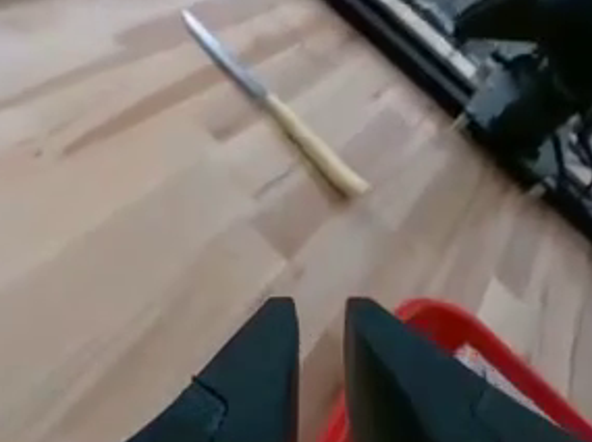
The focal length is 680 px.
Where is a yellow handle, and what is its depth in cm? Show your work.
Position in the image: (337, 171)
Edge pixels: (264, 99), (360, 194)
Size in the image = sqrt((360 - 264)**2 + (194 - 99)**2) = 135 px
Actual size ~ 10.9 cm
Distance from the camera = focal length * actual size / size in the image = 680 * 10.9 / 135 = 54.9 cm
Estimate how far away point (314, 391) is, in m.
0.380
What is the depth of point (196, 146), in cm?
46.2
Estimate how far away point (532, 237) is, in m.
0.651
